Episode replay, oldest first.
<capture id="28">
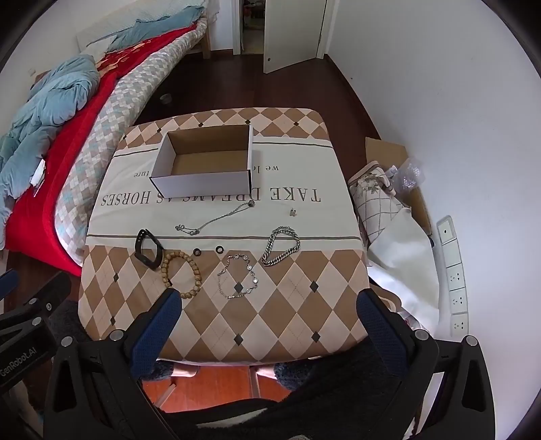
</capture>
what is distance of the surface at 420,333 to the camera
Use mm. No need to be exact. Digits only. 61
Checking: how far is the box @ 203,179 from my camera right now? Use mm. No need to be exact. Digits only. 331
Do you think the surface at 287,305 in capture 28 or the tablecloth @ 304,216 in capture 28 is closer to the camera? surface at 287,305 in capture 28
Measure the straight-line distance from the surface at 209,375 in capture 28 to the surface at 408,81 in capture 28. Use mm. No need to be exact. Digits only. 1525
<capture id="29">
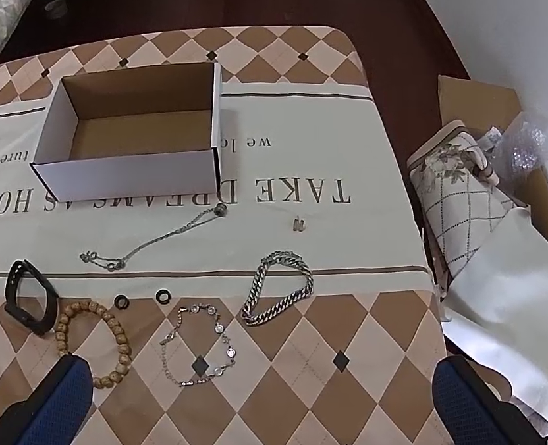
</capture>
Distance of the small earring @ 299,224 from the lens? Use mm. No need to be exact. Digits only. 387
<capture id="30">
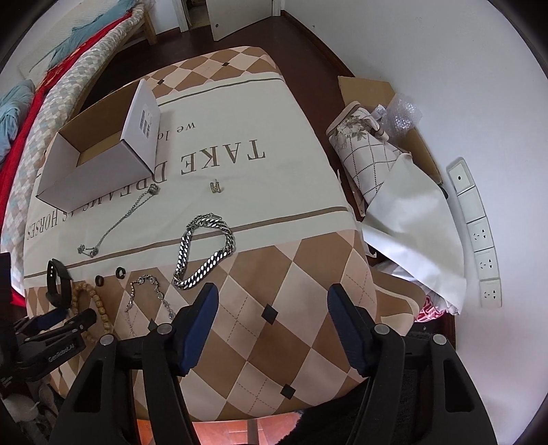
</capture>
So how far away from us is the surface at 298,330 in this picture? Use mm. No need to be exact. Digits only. 176
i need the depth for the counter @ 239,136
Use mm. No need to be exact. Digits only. 228
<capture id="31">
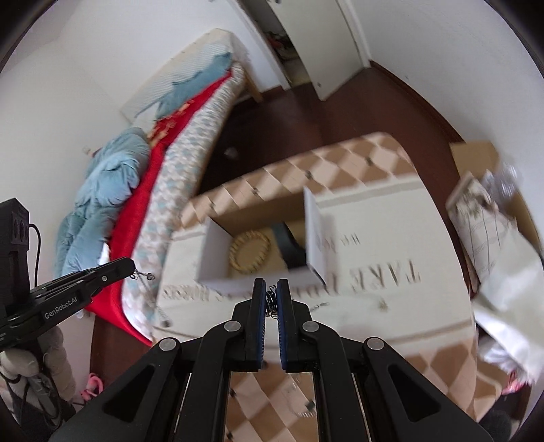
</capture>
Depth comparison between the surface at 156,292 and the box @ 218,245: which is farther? surface at 156,292
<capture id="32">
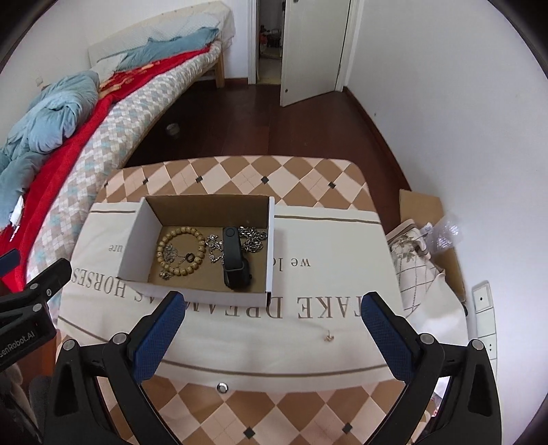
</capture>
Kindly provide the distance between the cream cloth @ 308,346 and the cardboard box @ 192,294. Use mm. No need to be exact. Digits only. 149
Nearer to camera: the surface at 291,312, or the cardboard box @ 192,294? cardboard box @ 192,294
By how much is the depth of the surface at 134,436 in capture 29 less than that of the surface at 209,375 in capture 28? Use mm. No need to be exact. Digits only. 317
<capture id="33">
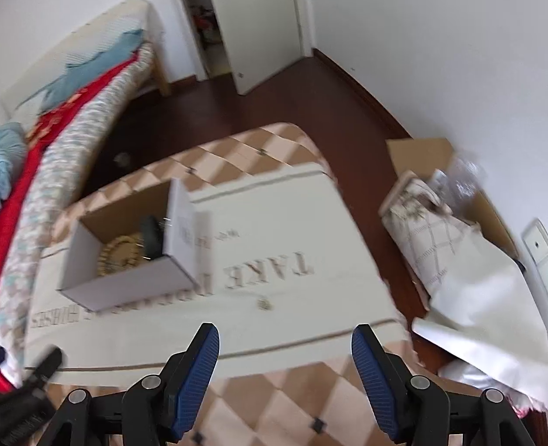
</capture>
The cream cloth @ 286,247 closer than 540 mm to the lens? yes
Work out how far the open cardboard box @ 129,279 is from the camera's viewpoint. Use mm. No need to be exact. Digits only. 259
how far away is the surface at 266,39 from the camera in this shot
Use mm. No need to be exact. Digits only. 1512
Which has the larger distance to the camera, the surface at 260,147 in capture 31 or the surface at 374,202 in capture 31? surface at 260,147 in capture 31
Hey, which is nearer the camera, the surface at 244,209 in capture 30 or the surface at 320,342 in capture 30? surface at 320,342 in capture 30
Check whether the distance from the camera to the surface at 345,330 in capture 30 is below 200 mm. yes
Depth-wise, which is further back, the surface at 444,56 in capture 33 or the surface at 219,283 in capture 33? surface at 444,56 in capture 33
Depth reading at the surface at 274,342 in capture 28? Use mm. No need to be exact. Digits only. 288
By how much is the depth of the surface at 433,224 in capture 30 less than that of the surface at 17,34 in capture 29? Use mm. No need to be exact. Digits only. 768
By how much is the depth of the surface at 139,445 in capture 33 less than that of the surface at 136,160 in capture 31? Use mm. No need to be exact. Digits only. 645
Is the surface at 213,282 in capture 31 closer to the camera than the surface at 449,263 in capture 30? yes
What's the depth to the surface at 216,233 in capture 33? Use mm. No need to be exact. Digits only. 342
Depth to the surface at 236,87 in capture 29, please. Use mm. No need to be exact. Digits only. 476
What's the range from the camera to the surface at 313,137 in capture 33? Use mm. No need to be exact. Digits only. 1185
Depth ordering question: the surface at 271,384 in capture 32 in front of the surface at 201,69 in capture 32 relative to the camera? yes
